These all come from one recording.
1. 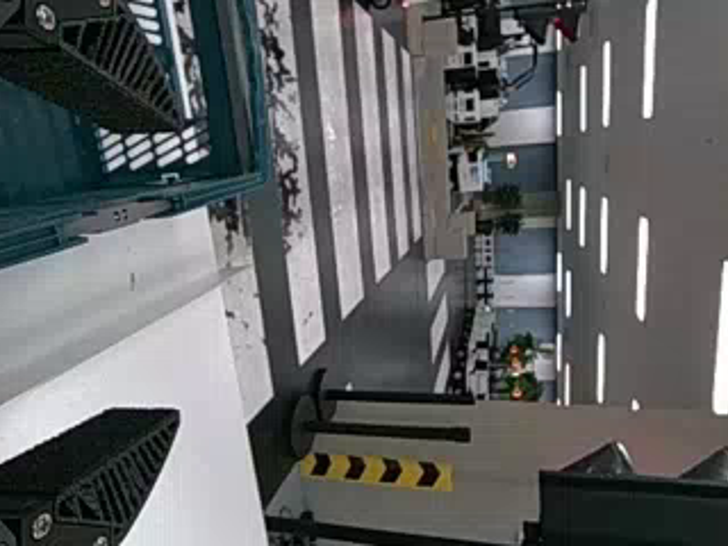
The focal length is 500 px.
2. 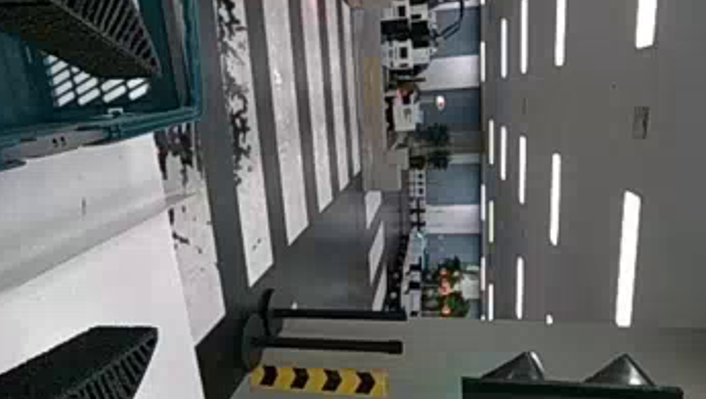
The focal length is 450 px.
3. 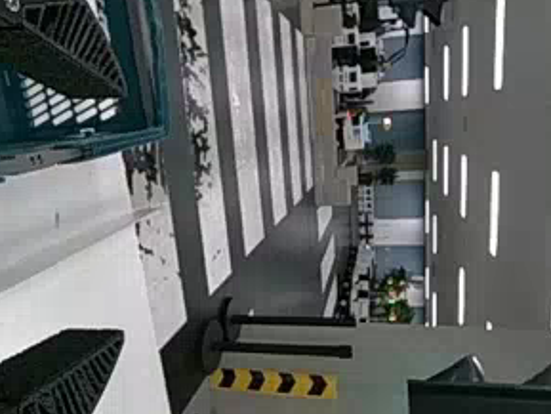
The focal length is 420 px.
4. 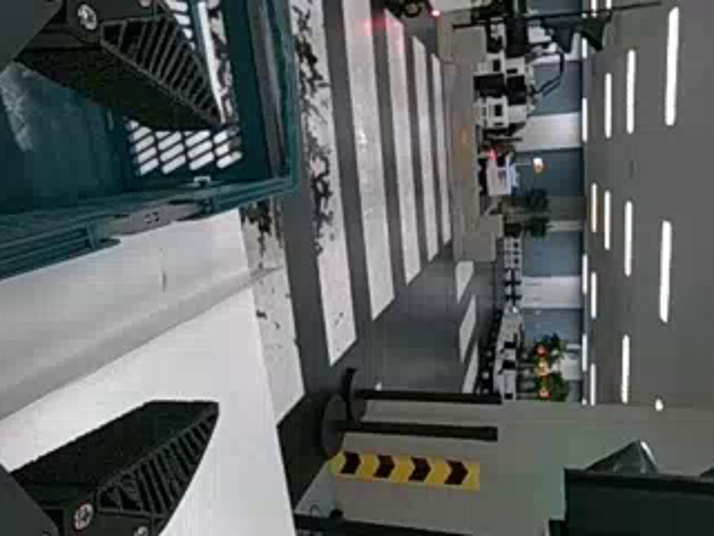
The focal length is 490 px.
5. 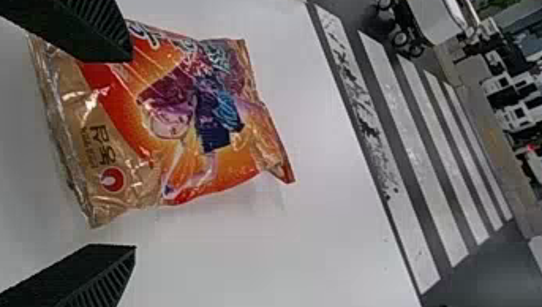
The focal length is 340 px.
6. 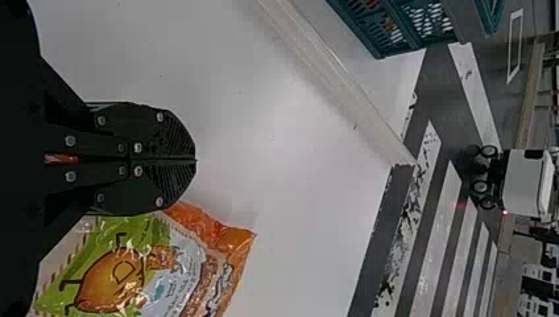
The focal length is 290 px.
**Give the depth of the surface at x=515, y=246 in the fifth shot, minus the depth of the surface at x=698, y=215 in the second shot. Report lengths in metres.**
1.7 m

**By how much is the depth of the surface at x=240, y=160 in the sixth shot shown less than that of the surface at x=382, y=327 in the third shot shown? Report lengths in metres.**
2.7 m

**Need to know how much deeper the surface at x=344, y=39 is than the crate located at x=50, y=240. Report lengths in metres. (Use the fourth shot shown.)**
2.7 m

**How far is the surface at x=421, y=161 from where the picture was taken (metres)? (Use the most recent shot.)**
2.5 m

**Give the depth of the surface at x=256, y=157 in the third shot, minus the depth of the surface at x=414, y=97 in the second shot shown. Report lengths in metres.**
-5.6 m

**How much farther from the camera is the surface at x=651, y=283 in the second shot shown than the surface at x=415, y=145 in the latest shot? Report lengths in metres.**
1.1 m

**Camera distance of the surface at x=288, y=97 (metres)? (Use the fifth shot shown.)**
0.5 m

